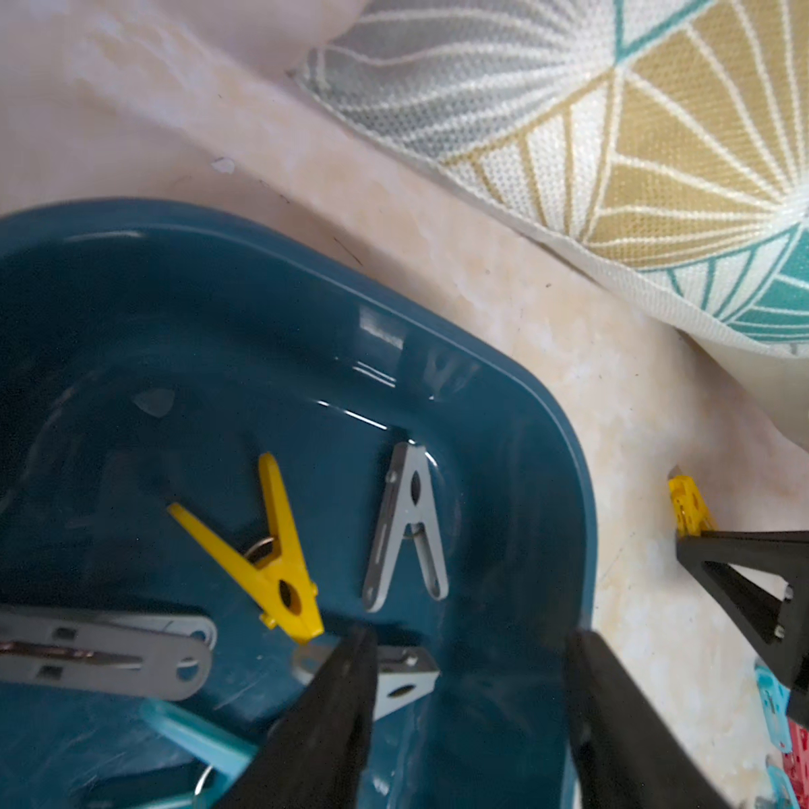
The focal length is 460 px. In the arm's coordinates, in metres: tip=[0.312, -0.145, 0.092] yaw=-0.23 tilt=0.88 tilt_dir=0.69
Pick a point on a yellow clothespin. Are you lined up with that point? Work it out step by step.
Yellow clothespin: pixel (274, 580)
Going straight down, the gripper lands at: (336, 595)
Gap right in the picture: about -0.023 m
Gap up in the picture: about 0.009 m
Picture right, in the arm's axes = (cos(yaw), sin(yaw)) = (cos(-0.23), sin(-0.23)) = (0.974, -0.228)
Picture up, in the arm's axes = (-sin(yaw), cos(yaw)) = (0.228, 0.974)
Move = gap right * picture right + gap up * picture up = -0.023 * (0.974, -0.228) + 0.009 * (0.228, 0.974) = (-0.020, 0.014) m
Goal = tip + move = (0.312, -0.145) + (-0.020, 0.014) = (0.292, -0.131) m
Distance to move = sqrt((-0.020)^2 + 0.014^2) = 0.024 m
Lined up (within 0.02 m)? 0.024 >= 0.02, so no
